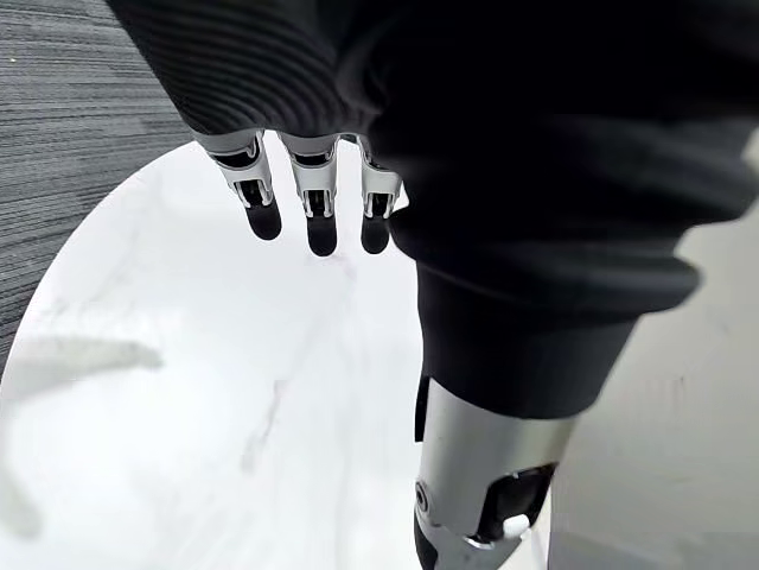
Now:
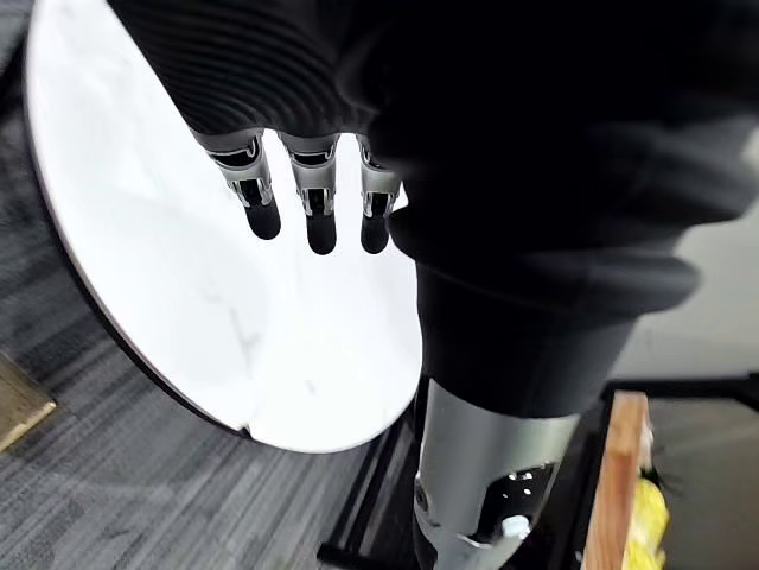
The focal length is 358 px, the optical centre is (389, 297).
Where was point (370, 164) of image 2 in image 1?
on the gripper
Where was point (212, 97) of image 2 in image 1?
on the gripper
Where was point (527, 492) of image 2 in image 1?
on the gripper
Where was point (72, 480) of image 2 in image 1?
out of view
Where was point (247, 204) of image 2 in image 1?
on the gripper
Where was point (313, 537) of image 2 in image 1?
out of view
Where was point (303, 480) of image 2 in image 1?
out of view
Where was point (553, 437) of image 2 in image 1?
on the gripper
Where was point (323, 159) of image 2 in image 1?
on the gripper
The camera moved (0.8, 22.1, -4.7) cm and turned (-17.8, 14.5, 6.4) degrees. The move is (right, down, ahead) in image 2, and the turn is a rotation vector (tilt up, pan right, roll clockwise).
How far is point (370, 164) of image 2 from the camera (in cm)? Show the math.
Same point in image 1: it moves with the camera, so can't triangulate
Depth ≈ 13.9 cm
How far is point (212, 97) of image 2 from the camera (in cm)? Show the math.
Same point in image 1: it moves with the camera, so can't triangulate
Depth ≈ 8.0 cm
